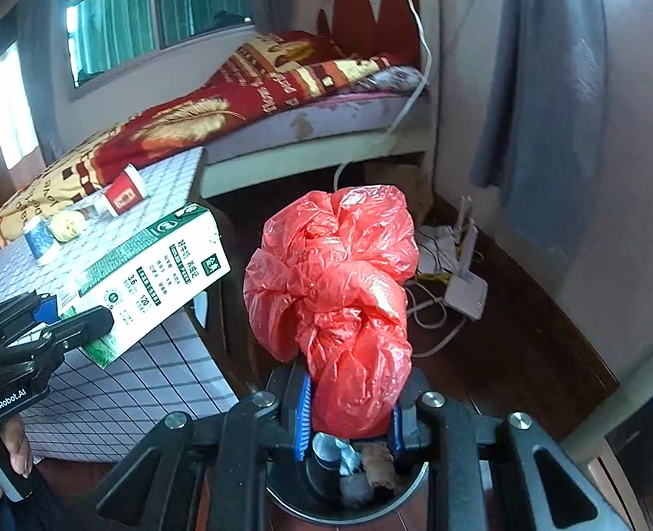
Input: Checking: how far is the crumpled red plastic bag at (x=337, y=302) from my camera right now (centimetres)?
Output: 9 cm
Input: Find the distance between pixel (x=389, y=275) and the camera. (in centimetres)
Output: 10 cm
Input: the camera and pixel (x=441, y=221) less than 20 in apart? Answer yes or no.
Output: No
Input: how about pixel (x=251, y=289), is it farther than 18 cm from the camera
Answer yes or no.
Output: No
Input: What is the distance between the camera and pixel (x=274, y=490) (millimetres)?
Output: 273 mm
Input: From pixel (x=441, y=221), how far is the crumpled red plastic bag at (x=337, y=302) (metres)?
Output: 1.03 m
